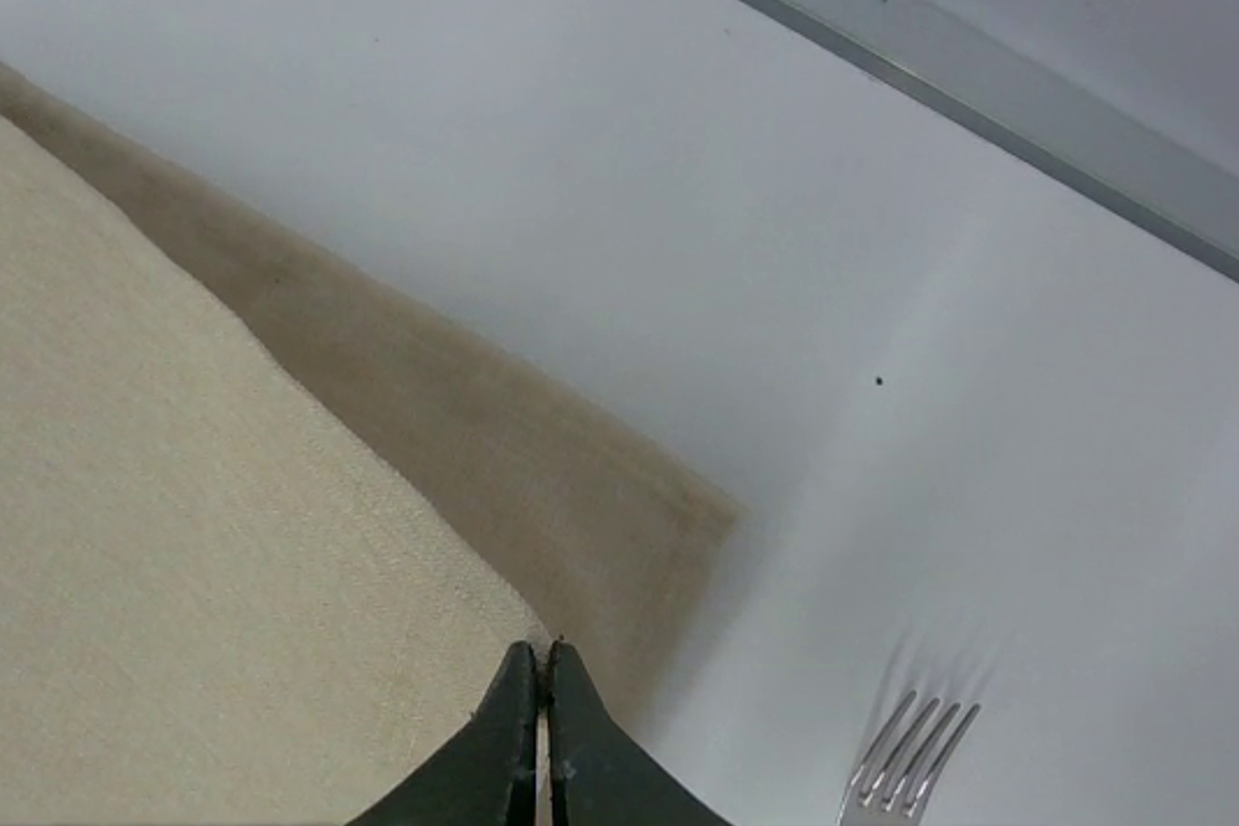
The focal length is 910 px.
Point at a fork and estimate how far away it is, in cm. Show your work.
Pixel: (885, 803)
Endpoints: (868, 747), (936, 783)
Apparent span = sqrt((936 - 868)**2 + (783 - 747)**2) = 77 px
True span ~ 2.5 cm
Distance from the camera = focal length * true span / apparent span = 910 * 2.5 / 77 = 29.5 cm
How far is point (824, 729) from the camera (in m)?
0.28
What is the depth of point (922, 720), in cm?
28.0
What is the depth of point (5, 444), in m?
0.26
